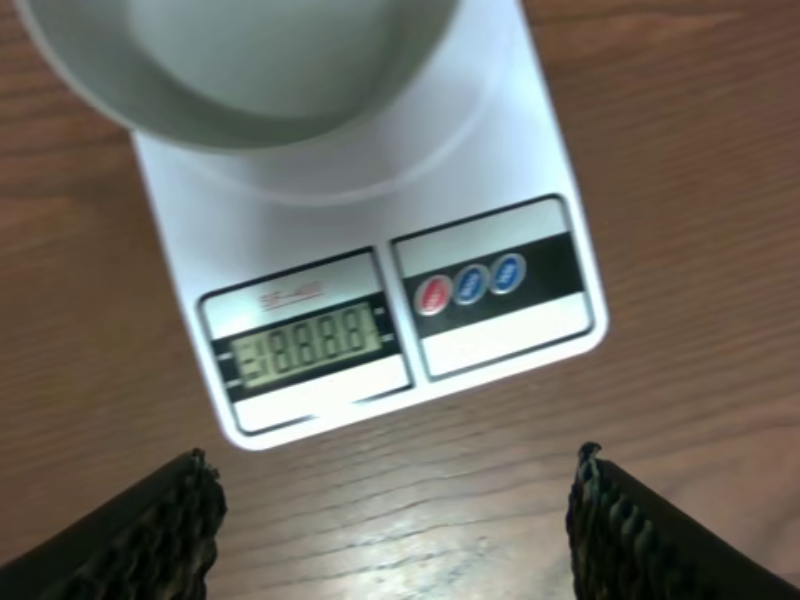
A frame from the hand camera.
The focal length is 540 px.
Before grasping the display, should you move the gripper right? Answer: no
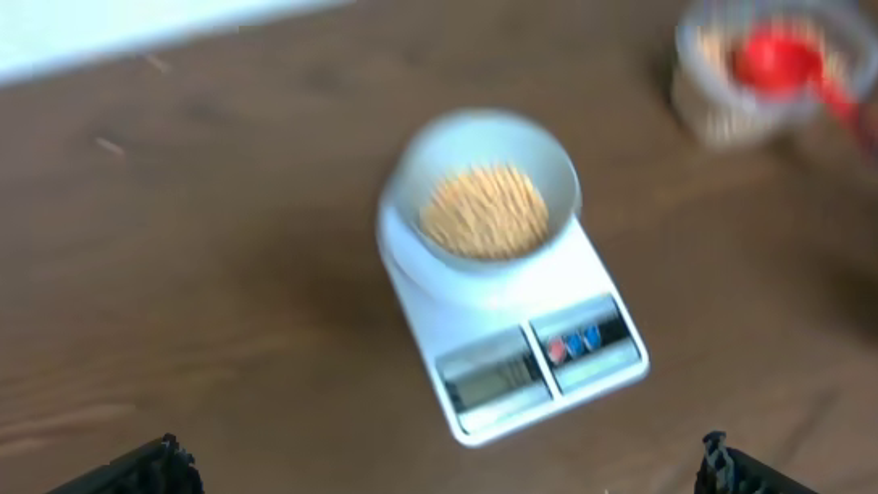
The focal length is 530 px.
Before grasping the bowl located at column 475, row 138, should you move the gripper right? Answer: yes
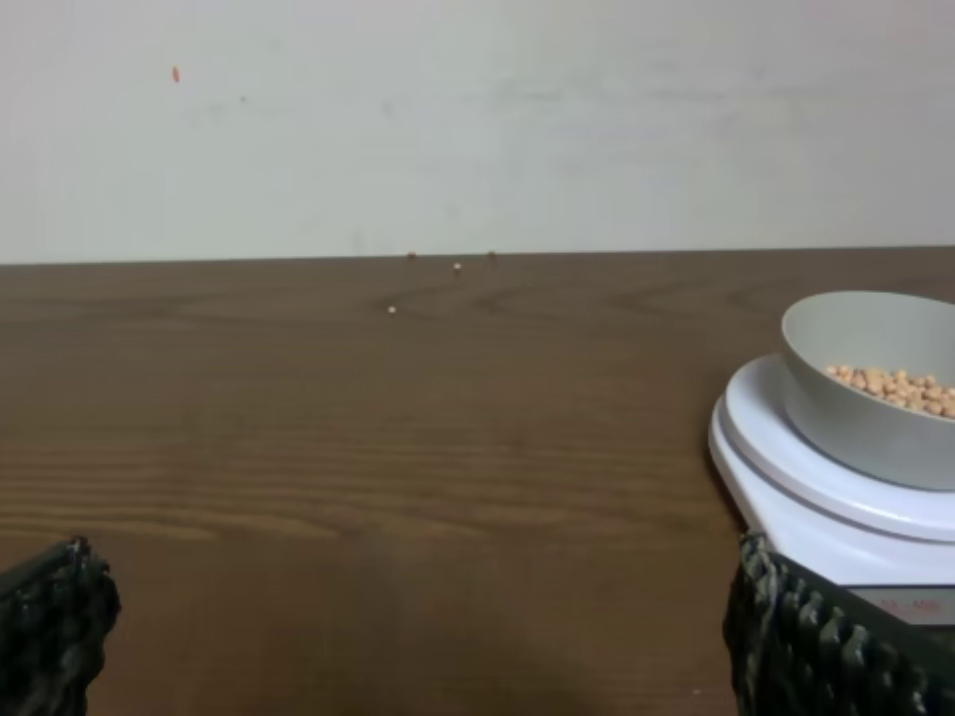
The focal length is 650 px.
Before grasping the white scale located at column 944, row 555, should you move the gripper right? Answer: yes
